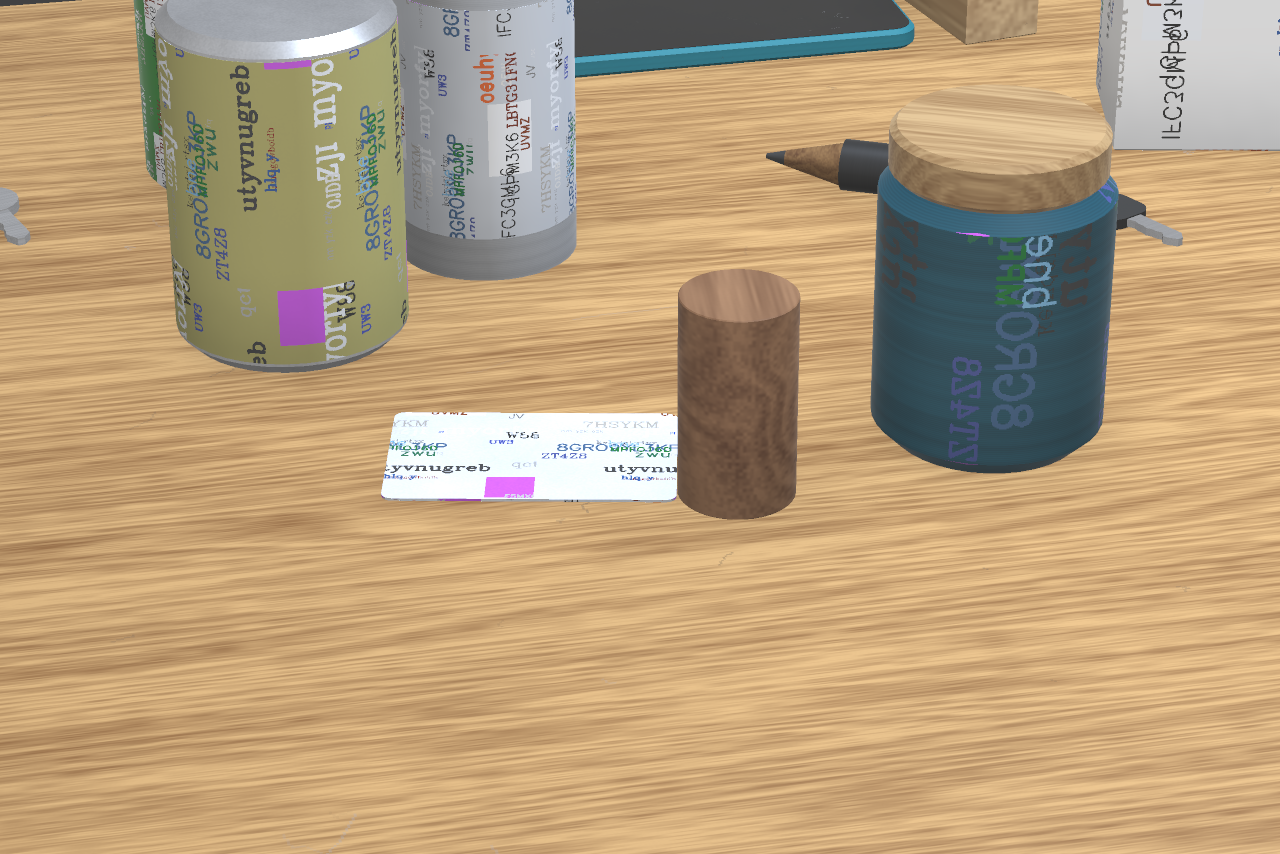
Operator: i need the depth for the jar at (993, 278)
Answer in centimeters. A rough figure will do. Answer in JSON.
Robot: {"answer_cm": 96}
Operator: If I'm looking through this camera, how far away is the can at (284, 178) in centimeters? A rough figure will do. Answer in JSON.
Robot: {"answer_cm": 102}
Operator: Give me the range from the camera to the cylinder at (737, 393). Answer in centimeters. A rough figure will do. Answer in JSON.
Robot: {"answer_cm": 95}
Operator: Range to the card at (532, 457) in centimeters? A rough figure will do. Answer in JSON.
Robot: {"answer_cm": 100}
Operator: Let me know the depth of the point at (214, 523). Answer in centimeters. A rough figure will do. Answer in JSON.
Robot: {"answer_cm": 97}
Operator: Which is the more distant of the point at (117, 818) and the point at (105, 34)? Answer in JSON.
Robot: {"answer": "point at (105, 34)"}
Operator: between the point at (214, 116) and the point at (745, 163) which is further from camera
Answer in JSON.
Robot: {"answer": "point at (745, 163)"}
Operator: Can you measure the jar at (993, 278) to the card at (532, 457) in centimeters? A rough figure will do. Answer in JSON.
Robot: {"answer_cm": 15}
